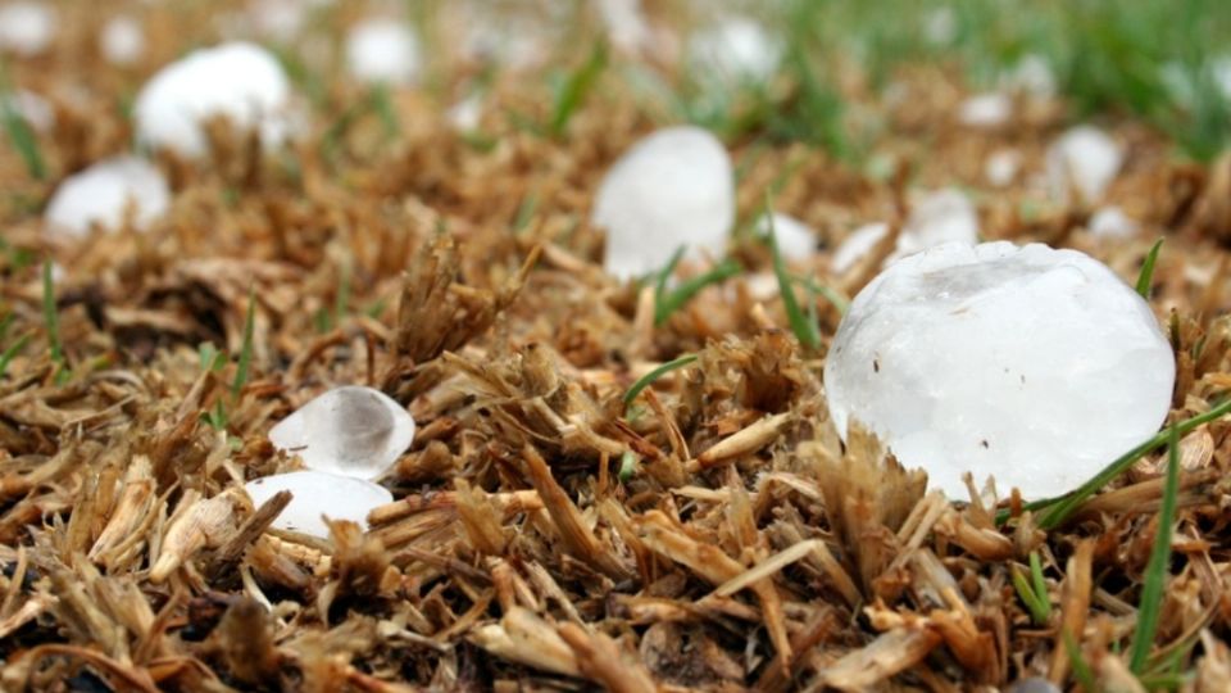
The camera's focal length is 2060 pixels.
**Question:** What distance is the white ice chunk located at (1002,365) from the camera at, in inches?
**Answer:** Maybe 9.5 in.

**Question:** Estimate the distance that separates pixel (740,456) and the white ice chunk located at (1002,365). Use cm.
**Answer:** Looks like 4.1 cm.

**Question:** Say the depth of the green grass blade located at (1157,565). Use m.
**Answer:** About 0.222 m.

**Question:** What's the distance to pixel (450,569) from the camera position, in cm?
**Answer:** It's roughly 25.1 cm from the lens.

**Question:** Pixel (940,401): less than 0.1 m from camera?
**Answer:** No.

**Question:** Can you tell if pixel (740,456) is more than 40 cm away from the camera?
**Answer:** No.

